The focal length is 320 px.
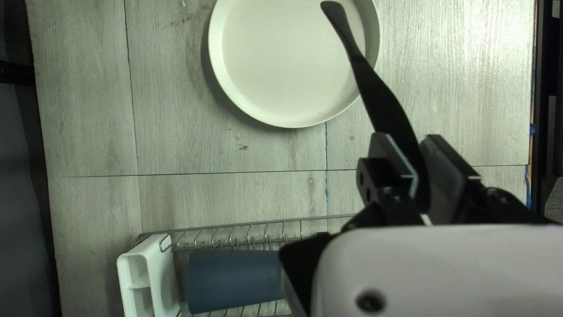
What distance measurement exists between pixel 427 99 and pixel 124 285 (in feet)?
1.688

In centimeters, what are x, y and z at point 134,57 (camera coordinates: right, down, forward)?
(-22.8, -15.8, 49.6)

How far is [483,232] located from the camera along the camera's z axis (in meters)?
0.080

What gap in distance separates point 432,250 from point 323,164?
1.396ft

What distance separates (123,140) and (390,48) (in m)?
0.441

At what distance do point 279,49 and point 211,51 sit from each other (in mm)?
101

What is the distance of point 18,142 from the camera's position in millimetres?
516

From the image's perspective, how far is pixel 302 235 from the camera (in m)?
0.511

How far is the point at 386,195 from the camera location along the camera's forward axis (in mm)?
114

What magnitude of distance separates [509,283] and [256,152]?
445mm

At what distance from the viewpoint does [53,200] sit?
527 millimetres

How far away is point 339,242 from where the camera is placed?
7.8cm

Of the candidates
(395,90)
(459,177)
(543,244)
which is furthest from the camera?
(395,90)

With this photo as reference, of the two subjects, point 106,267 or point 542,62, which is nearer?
point 542,62

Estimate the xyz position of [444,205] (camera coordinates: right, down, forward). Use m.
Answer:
(0.068, 0.019, 0.130)

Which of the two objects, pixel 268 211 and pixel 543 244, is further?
pixel 268 211

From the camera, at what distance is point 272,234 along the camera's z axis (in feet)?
1.687

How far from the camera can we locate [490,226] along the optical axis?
0.268 ft

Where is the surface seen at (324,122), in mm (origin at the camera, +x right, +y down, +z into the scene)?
(68, -55, 491)

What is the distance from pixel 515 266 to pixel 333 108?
424 mm

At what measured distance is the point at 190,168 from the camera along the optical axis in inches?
20.07

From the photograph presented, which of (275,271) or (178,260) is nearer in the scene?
(275,271)

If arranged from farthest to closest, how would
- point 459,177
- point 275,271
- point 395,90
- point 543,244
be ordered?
1. point 395,90
2. point 275,271
3. point 459,177
4. point 543,244
